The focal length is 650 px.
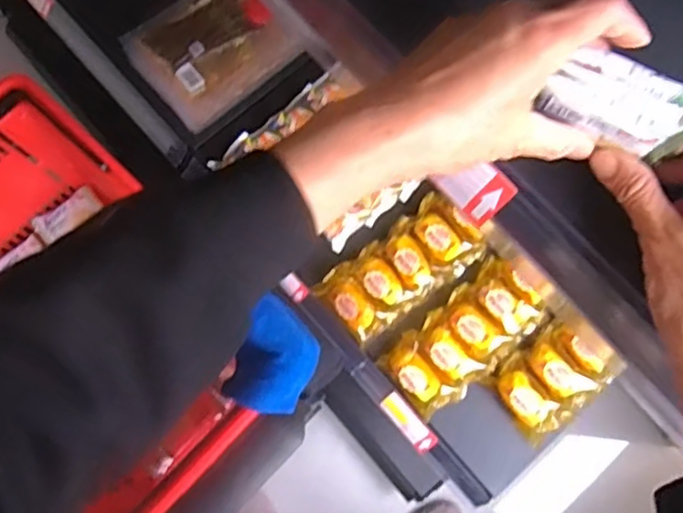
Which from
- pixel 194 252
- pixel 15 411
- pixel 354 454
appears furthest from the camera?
pixel 354 454

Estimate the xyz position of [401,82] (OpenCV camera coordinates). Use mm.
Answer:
(29, -84, 310)

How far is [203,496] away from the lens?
0.697 m

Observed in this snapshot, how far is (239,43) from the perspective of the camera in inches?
38.01

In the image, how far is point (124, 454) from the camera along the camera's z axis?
299 mm

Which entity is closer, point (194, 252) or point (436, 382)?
point (194, 252)

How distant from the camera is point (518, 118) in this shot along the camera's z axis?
0.316 metres

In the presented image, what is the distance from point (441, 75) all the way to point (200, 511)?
56.5 cm

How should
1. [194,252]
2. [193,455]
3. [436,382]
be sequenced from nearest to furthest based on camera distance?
[194,252], [193,455], [436,382]

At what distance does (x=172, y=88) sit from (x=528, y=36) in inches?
28.98

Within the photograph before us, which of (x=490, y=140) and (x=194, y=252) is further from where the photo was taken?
(x=490, y=140)

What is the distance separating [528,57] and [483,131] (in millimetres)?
39

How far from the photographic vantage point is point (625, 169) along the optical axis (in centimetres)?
35.3

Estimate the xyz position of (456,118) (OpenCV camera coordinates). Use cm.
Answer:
(5.4, -6.5, 30.3)

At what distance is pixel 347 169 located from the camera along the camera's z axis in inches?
11.73

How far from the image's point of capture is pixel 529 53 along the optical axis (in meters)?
0.299

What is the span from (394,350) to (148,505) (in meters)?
0.404

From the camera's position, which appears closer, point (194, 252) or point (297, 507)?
point (194, 252)

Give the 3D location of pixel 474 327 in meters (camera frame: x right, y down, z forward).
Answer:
(0.184, 0.098, 0.894)

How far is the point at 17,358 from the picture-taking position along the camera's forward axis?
0.247 meters

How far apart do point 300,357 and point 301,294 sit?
30.9 centimetres

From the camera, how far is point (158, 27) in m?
0.964

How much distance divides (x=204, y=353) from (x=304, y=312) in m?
0.667
